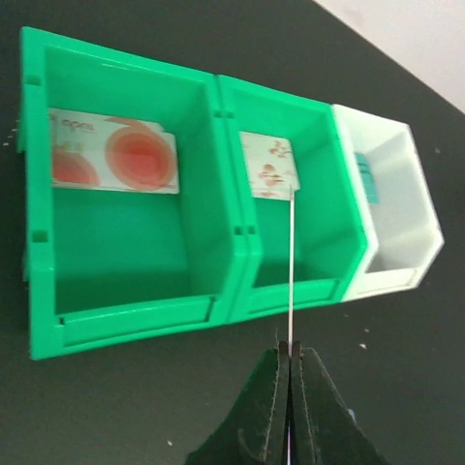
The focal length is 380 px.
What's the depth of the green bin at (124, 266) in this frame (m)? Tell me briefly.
About 0.277 meters.
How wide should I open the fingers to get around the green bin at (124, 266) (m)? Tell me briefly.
Something like 0.128 meters.
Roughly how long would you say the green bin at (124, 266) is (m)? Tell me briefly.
0.180 meters or so.
